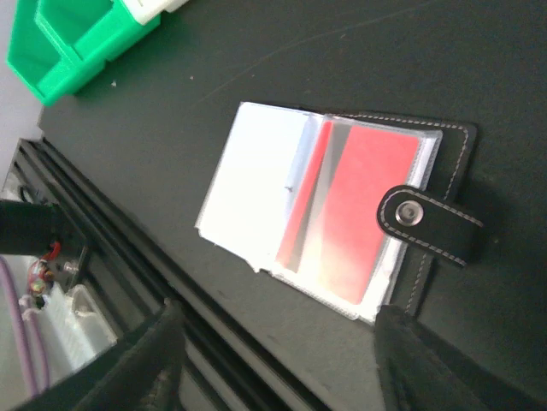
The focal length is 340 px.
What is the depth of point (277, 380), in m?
0.19
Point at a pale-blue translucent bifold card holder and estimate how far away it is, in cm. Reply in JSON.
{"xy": [256, 184], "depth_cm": 20.8}
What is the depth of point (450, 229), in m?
0.13
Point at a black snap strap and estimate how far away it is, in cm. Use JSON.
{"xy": [427, 224], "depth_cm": 13.4}
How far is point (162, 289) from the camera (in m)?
0.27
